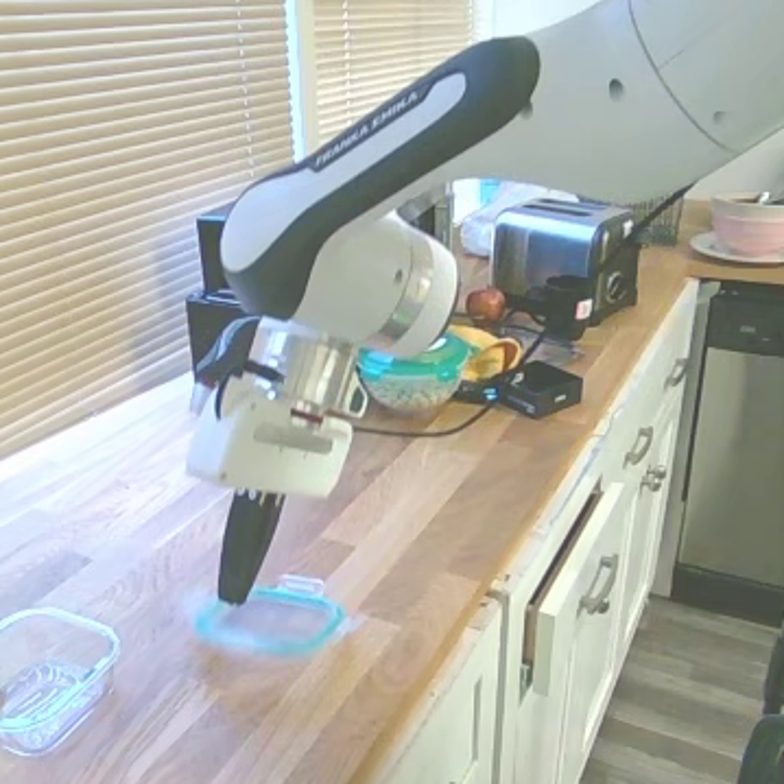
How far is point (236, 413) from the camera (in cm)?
63.1
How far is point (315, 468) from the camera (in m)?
0.756
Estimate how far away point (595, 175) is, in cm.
46.4
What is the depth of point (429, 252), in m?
0.610
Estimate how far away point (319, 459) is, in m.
0.758
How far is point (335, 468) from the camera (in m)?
0.788
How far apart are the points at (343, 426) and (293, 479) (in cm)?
7.6
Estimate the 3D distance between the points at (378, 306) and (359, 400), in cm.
17.5
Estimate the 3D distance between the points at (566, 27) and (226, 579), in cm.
47.7
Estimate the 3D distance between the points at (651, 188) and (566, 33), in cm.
9.3
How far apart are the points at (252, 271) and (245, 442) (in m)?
0.140
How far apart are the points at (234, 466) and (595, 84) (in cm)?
35.2
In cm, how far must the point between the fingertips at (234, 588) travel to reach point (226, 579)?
1.2
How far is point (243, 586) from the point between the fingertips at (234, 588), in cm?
1.3
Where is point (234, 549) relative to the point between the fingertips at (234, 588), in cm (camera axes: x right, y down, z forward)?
0.1, -3.5, -1.3
